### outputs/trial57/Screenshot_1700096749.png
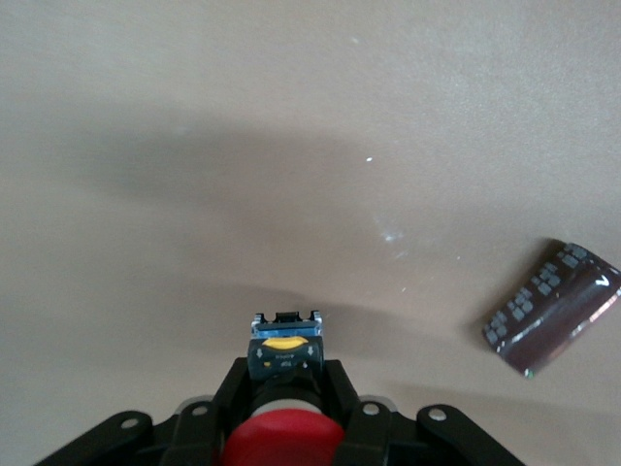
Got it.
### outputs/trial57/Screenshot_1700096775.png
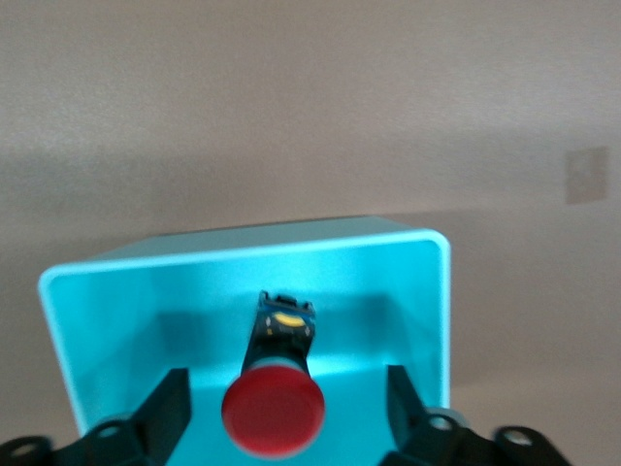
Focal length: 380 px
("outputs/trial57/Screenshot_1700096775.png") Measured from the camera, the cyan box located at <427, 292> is 15.1 cm away.
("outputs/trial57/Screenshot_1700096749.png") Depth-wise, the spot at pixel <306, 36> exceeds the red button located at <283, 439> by 5.7 cm.
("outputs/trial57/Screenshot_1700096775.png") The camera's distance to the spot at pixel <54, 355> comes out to 21.0 cm.
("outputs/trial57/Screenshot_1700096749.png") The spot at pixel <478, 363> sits 20.1 cm from the camera.
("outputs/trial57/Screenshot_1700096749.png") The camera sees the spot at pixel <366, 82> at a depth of 16.3 cm.
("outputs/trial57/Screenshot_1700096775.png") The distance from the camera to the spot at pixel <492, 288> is 21.7 cm.
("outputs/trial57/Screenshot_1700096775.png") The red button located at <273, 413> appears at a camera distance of 13.4 cm.
